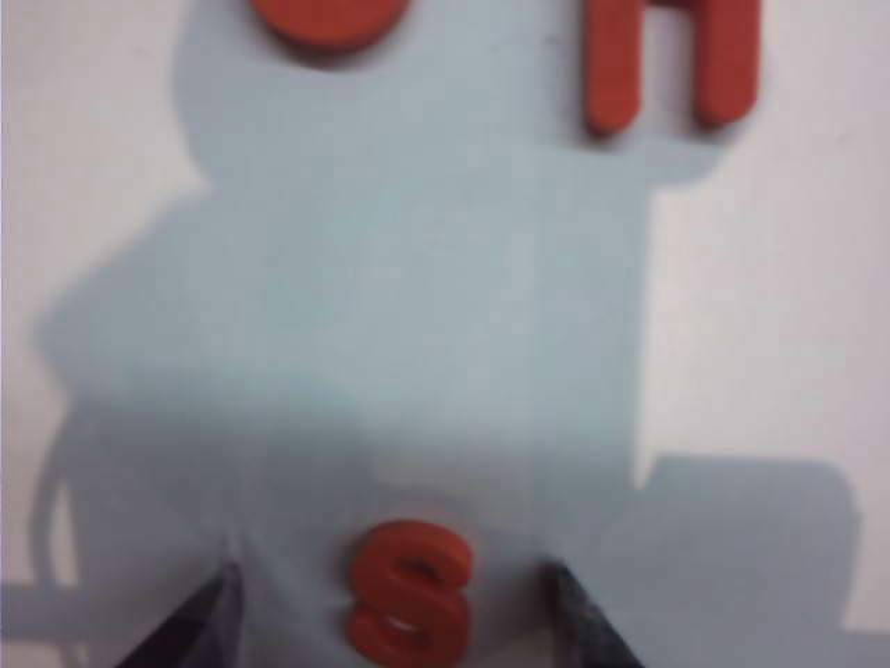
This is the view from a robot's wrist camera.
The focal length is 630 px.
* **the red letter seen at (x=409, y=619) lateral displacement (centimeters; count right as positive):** 0.2
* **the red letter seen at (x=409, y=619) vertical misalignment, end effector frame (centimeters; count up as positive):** -0.9
